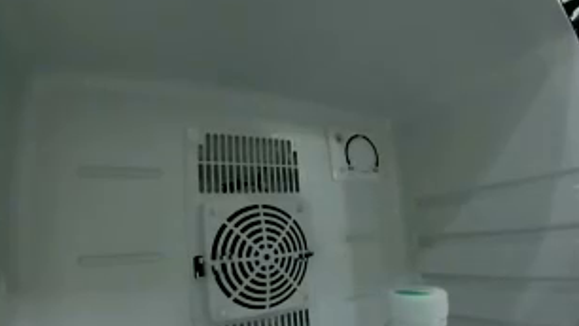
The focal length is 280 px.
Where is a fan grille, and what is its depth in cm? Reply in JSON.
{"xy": [260, 247], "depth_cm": 21.5}
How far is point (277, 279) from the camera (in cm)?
21.8
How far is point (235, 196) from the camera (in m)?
0.219
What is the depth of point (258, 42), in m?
0.166
